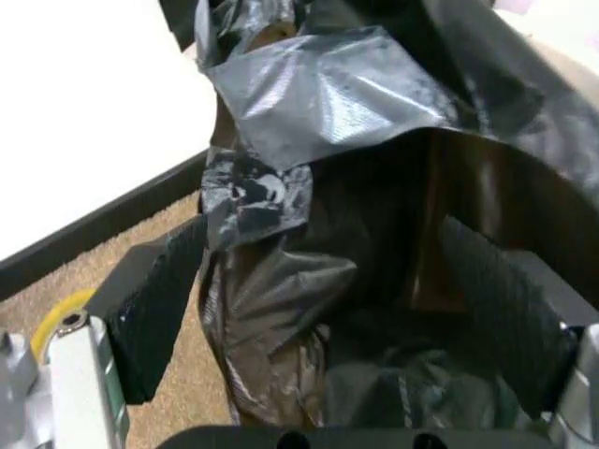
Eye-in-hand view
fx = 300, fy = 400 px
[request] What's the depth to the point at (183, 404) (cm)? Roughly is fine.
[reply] Somewhere near 38 cm.
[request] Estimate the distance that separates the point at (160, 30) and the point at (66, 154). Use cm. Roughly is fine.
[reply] About 17 cm, straight-line.
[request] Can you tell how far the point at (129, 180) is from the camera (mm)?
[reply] Roughly 452 mm from the viewpoint.
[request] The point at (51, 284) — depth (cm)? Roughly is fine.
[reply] About 46 cm from the camera.
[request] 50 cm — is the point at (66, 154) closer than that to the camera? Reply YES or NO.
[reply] YES
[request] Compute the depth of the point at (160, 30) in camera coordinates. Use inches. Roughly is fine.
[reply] Its depth is about 14 in.
